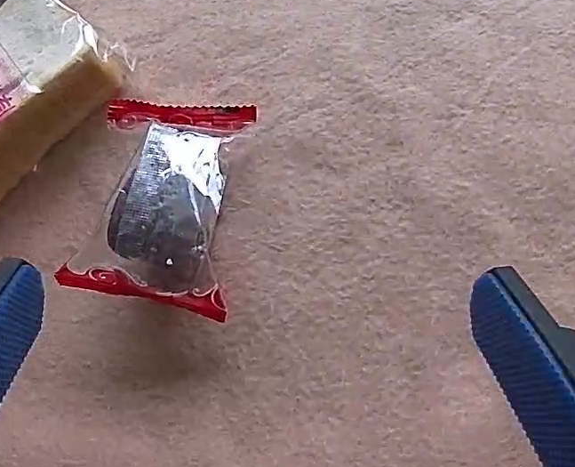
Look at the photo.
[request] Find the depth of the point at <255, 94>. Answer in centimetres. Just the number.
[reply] 21.0
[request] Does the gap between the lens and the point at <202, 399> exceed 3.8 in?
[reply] yep
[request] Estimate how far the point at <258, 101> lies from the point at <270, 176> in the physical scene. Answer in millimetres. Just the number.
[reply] 34
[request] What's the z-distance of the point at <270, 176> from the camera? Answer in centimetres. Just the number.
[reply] 19.4
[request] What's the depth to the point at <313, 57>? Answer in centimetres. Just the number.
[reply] 21.0
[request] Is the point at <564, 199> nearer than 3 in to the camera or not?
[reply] nope
